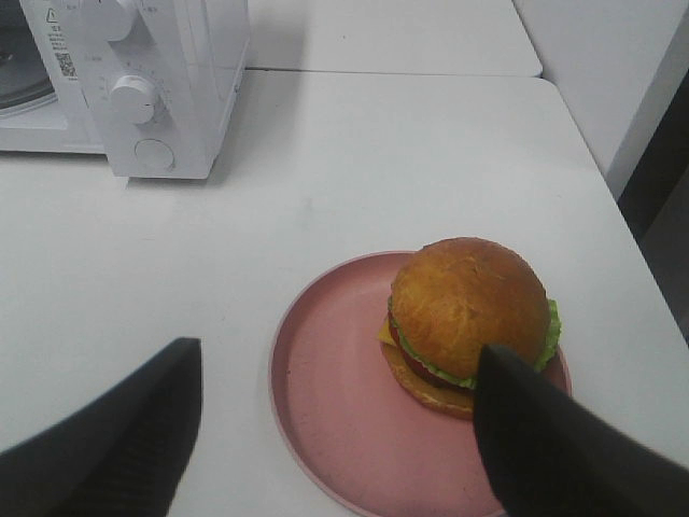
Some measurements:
the surface at (431, 428) camera distance: 36.0 centimeters
dist the burger near (470, 324) to the surface at (546, 257): 19.2 centimeters
point-to-point distance the surface at (431, 428)–the surface at (582, 215): 27.2 centimeters
deeper object, the surface at (546, 257) vs the burger near (470, 324): The surface at (546, 257)
nearer to lens (the surface at (542, 261) / the surface at (379, 145)): The surface at (542, 261)
est. distance the surface at (542, 261) to the surface at (20, 381): 42.0 centimeters
the surface at (20, 381) depth estimate: 38.7 centimeters
